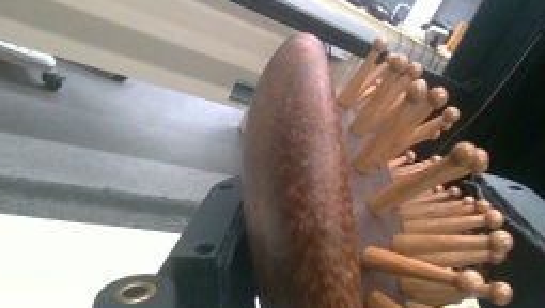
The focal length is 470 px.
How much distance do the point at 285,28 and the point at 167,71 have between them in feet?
1.15

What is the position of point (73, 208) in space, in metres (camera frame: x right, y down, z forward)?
(-0.518, 0.145, 1.263)

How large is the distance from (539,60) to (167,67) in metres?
1.02

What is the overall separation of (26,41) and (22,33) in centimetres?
2.1

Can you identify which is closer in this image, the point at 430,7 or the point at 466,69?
the point at 466,69

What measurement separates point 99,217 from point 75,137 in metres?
0.37

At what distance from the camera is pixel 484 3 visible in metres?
1.17

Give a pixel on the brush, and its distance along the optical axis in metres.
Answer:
[313, 249], 0.068 metres

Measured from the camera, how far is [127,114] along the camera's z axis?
1.80 meters

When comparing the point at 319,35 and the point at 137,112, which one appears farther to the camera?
the point at 137,112

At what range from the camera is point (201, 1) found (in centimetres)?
124.2

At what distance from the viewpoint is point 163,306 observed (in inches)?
2.78

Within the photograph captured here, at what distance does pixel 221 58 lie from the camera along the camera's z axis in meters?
1.35

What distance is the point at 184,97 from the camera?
2141 millimetres

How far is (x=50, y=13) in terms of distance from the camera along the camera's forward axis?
1.18 m

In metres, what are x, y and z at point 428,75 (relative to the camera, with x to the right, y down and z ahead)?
(0.409, -0.204, 1.193)

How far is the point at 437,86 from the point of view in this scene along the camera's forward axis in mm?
1207

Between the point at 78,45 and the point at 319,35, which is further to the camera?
the point at 78,45
